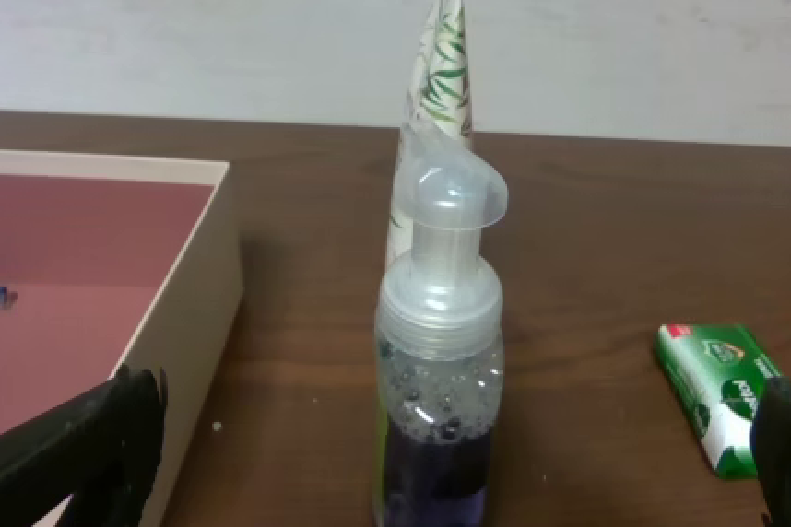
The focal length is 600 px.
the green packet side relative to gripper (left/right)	right
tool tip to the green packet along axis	18.3 cm
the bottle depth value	18.4 cm
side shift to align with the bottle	0.6 cm to the left
